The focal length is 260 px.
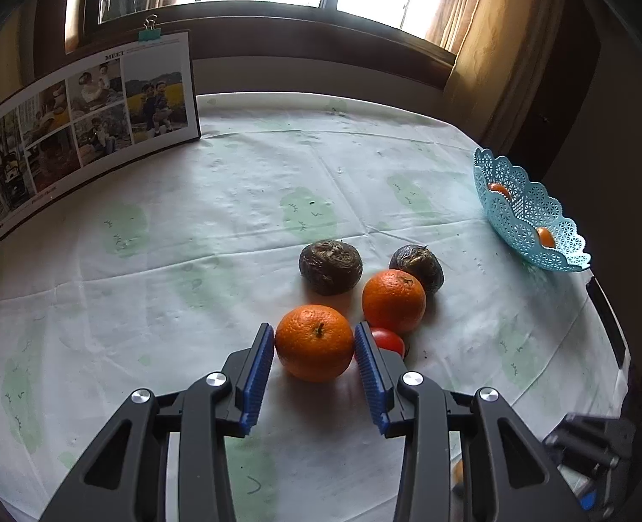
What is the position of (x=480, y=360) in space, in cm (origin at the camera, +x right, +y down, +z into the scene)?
(11.5, 7.1, 15.2)

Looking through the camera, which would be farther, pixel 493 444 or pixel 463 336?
pixel 463 336

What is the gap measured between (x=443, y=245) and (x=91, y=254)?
0.297 meters

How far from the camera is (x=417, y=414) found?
0.204 ft

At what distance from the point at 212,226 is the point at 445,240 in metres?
0.204

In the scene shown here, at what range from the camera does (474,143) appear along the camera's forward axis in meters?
0.498

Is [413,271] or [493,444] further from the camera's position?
[413,271]

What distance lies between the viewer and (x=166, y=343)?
0.121 meters

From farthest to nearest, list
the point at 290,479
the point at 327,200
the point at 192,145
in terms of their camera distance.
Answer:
the point at 192,145
the point at 327,200
the point at 290,479

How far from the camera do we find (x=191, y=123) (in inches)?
9.69

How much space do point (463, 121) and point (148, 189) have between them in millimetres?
993

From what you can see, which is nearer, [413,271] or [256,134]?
[413,271]

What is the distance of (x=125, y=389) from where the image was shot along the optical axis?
9.8 centimetres

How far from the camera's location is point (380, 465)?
0.337 ft

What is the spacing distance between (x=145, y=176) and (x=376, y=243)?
228mm

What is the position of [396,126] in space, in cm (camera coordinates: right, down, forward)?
(13.6, -24.1, 40.9)

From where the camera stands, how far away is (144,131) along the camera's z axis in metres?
0.210

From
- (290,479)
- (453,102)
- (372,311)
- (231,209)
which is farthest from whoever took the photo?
(453,102)

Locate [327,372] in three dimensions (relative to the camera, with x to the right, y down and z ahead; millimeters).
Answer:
(3, 52, 113)

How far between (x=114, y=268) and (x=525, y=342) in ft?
1.092

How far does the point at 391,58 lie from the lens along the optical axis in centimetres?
60.2

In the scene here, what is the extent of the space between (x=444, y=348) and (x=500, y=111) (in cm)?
97.5

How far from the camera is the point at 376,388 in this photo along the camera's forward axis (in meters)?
0.079
